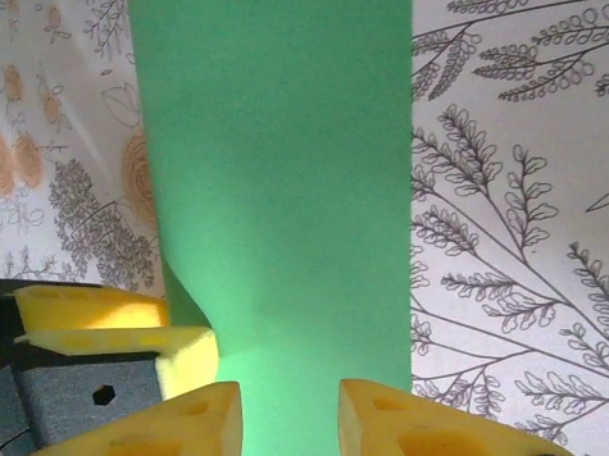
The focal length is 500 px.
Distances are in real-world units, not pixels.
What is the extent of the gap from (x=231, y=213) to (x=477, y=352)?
0.283 feet

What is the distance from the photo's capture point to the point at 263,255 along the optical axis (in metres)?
0.164

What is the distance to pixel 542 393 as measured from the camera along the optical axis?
0.397 feet

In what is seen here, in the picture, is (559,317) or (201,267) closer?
(559,317)

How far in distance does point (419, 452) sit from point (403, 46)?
0.295 ft

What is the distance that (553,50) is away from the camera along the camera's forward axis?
102mm

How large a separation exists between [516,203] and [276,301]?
8.2 cm

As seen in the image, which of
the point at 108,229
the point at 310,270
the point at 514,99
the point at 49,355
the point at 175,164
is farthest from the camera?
the point at 108,229

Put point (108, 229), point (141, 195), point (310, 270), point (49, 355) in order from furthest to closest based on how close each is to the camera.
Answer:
point (108, 229) → point (141, 195) → point (310, 270) → point (49, 355)

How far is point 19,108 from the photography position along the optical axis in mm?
248

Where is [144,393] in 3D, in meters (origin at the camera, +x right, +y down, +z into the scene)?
(-0.045, 0.046, 0.139)

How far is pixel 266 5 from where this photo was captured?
14.1 cm

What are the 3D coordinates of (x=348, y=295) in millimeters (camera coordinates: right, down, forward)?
(13, 20, 149)

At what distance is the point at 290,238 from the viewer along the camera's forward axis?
15.7cm

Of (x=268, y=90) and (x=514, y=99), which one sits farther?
(x=268, y=90)

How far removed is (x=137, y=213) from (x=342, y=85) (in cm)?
11.2

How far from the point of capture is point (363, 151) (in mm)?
134

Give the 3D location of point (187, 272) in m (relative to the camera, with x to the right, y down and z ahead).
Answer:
(-0.044, 0.016, 0.186)

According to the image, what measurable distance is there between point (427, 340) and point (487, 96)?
0.065 meters

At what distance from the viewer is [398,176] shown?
5.12 inches

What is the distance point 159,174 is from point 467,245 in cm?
11.4

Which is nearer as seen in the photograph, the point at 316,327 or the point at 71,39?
the point at 316,327

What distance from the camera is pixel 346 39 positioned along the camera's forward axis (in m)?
0.129
